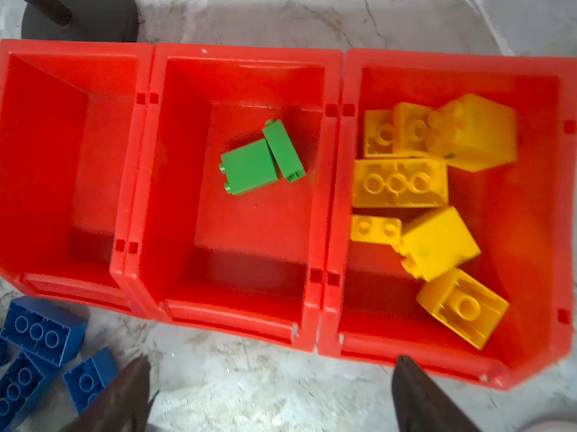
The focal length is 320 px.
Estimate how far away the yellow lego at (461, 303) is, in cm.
19.0
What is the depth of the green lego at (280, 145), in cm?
22.3
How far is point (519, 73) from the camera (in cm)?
16.8
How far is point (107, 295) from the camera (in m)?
0.241
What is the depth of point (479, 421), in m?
0.227
